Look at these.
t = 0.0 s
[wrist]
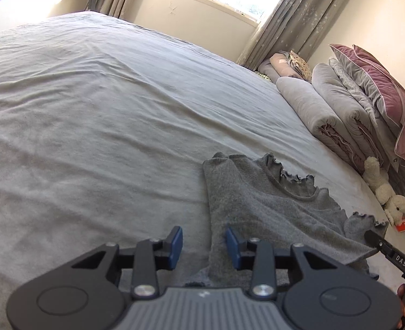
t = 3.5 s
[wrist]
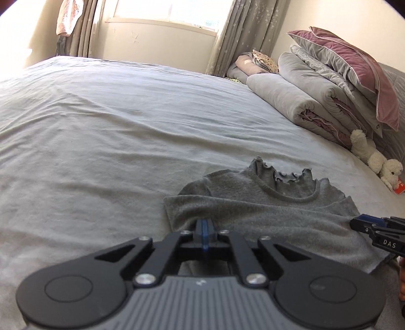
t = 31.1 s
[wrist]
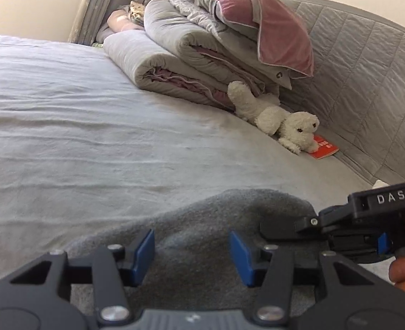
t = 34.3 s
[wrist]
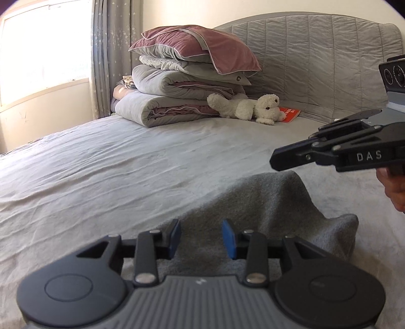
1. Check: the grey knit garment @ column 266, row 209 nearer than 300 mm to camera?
Yes.
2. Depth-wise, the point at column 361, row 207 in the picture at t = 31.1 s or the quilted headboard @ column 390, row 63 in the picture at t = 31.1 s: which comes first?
The point at column 361, row 207 in the picture at t = 31.1 s.
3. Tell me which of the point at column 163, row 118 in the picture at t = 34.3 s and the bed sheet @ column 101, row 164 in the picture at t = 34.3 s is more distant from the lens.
The point at column 163, row 118 in the picture at t = 34.3 s.
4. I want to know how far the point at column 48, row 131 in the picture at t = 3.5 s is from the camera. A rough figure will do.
206 mm.
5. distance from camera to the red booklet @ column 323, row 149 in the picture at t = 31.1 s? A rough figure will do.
834 mm.
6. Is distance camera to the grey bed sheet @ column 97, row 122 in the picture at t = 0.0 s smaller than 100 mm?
No.
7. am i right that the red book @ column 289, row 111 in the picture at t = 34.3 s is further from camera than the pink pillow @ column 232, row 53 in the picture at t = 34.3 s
Yes.
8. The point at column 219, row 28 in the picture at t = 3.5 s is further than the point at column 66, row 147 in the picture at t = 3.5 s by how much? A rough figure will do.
1508 mm.
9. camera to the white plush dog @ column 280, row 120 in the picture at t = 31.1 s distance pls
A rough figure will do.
788 mm.
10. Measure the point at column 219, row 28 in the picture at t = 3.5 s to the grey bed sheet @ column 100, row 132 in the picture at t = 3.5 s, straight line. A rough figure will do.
2266 mm.
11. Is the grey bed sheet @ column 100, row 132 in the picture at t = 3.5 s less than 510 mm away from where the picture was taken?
Yes.
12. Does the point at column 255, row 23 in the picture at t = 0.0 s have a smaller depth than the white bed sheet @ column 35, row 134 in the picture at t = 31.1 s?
No.
